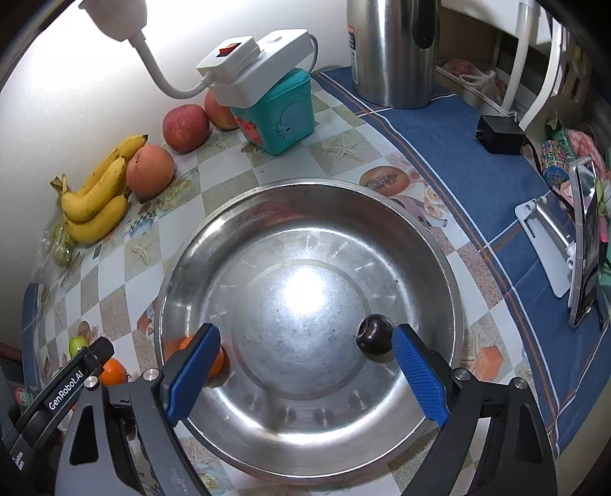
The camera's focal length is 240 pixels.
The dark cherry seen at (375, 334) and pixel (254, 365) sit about 3.9 in from each other.
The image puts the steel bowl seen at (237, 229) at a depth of 7.9 in.
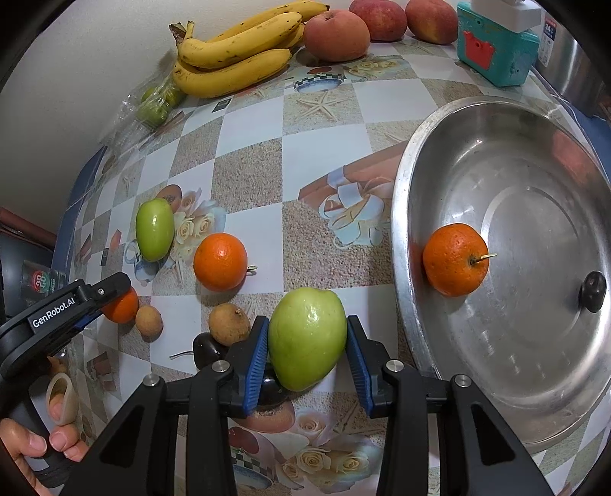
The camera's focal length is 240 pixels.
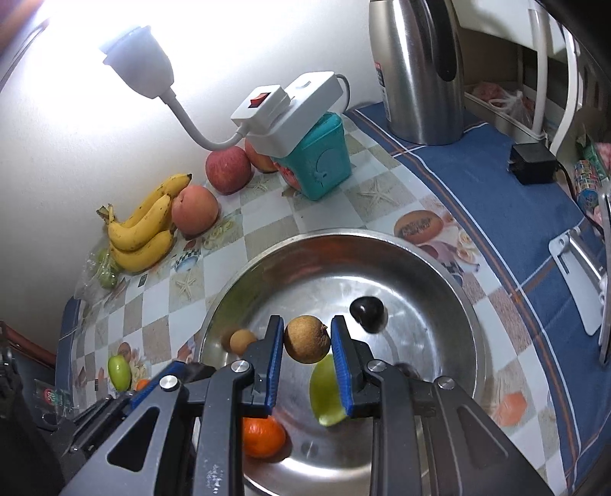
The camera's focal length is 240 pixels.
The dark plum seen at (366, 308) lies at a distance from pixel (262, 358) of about 4.2 in.
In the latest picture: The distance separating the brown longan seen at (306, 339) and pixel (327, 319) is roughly 3.6 in.
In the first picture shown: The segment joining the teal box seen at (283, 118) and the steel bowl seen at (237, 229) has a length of 5.0 in.
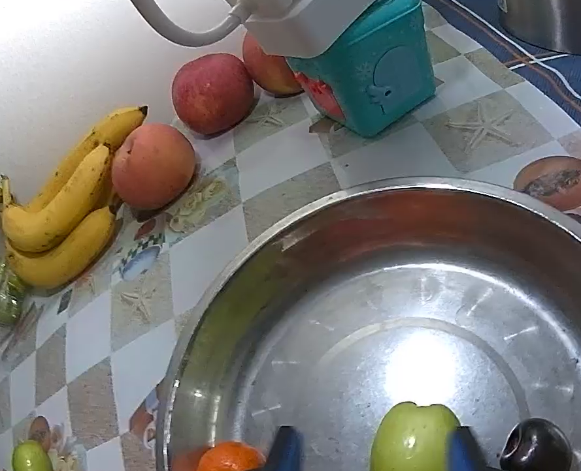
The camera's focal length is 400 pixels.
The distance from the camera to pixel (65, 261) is 13.5 in.
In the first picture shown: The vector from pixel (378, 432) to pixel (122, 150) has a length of 17.6 in.
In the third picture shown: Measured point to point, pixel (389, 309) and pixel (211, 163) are 12.4 in apart.
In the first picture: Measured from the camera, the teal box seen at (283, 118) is 8.3 in away.
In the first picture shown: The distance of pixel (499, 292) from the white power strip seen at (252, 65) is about 11.4 in.
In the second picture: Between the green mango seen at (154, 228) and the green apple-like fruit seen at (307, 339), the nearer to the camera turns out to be the green apple-like fruit.
